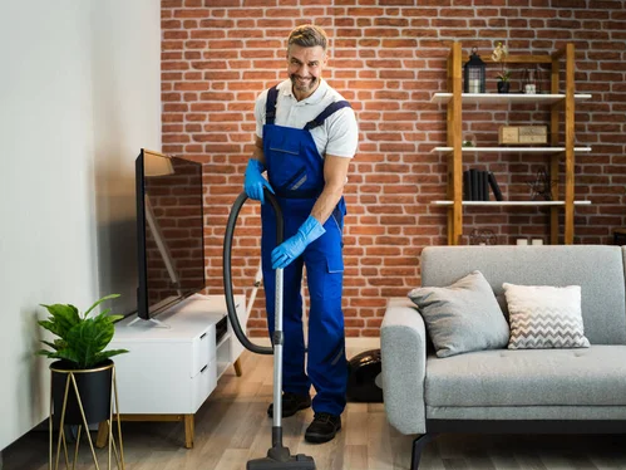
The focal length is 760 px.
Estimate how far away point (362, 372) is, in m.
3.869
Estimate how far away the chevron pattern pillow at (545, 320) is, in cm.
322.7
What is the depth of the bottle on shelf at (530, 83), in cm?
504.7
